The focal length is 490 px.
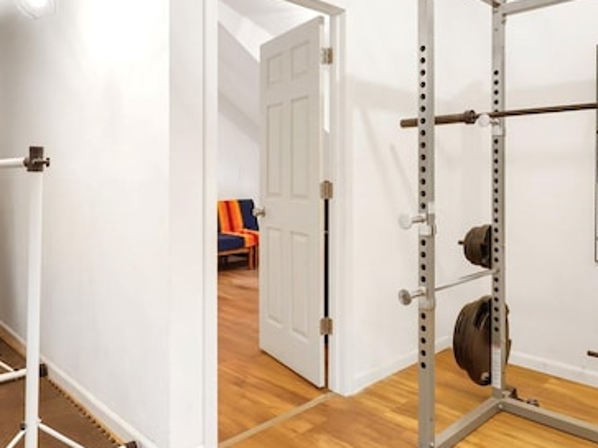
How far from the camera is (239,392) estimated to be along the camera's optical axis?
9.30 ft

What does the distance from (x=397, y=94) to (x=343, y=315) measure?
133cm

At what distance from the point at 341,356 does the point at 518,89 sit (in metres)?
1.90

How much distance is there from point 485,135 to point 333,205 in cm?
123

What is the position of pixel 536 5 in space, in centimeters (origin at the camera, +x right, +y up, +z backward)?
(112, 103, -213)

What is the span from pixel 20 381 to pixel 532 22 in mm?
3724

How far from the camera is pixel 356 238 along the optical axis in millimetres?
2697

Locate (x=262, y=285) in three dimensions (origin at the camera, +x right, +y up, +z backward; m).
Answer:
(-0.23, -0.40, -3.39)

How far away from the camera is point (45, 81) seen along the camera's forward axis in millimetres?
3106

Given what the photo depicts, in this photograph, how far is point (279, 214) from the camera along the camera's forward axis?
10.2ft

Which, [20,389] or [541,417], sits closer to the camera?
[541,417]

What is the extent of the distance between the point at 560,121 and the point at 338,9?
143 centimetres

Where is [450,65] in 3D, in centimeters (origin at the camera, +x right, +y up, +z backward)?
(103, 108, -315)

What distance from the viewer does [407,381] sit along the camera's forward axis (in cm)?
289

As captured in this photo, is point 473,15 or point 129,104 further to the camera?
point 473,15

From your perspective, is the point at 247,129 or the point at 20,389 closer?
the point at 20,389

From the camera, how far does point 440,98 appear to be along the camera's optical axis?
3106 mm

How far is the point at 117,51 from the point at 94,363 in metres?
1.54

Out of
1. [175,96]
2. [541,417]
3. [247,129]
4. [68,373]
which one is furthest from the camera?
[247,129]

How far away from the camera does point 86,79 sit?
2.58 m

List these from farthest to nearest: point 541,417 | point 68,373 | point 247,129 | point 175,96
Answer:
point 247,129 > point 68,373 > point 541,417 > point 175,96

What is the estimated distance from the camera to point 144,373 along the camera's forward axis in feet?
7.26

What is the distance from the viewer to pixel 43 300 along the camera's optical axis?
3.24m
